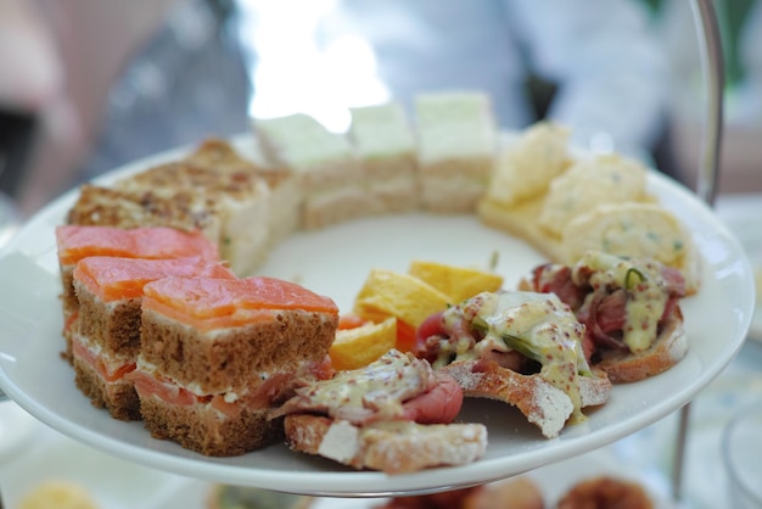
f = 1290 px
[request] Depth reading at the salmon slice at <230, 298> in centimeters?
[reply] 37.4 centimeters
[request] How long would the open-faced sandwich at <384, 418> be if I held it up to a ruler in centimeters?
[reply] 6.0 centimeters
